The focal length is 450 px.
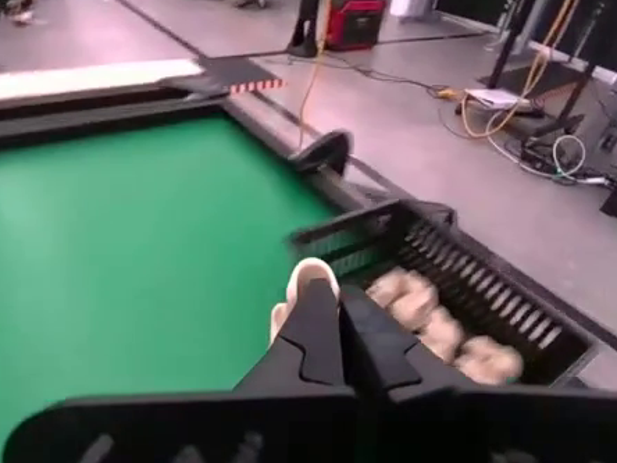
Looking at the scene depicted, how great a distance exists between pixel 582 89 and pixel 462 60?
3.800ft

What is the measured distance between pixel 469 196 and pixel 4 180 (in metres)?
1.94

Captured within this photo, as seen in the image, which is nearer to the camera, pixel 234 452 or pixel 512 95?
pixel 234 452

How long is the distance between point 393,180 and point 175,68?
159.2 centimetres

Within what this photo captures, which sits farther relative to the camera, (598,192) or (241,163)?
(598,192)

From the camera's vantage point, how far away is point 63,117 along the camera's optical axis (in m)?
0.41

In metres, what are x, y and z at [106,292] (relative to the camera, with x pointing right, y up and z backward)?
(-0.133, -0.040, -0.289)

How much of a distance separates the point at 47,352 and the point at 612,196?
2.40m

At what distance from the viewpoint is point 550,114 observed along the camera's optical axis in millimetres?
2608

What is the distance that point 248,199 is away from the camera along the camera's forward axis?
1.297 ft

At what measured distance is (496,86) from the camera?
288.7cm

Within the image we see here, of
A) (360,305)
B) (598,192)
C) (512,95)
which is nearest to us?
(360,305)

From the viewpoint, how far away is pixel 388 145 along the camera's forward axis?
232.6cm

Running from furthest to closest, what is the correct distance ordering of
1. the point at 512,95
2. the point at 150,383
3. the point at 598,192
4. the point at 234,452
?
the point at 512,95 > the point at 598,192 > the point at 150,383 > the point at 234,452

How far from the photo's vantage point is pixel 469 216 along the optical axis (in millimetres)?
1903

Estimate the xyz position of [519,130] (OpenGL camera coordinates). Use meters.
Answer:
(1.164, 0.564, -2.530)

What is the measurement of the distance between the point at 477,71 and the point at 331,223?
3551 millimetres

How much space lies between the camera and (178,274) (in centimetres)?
31.2

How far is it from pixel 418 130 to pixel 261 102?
2.905 feet

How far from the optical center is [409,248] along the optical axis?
1.091 feet

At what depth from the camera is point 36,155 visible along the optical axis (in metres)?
0.39

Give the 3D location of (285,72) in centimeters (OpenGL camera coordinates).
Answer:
(-15.0, 101.3, -286.0)

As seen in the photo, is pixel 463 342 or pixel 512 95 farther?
pixel 512 95
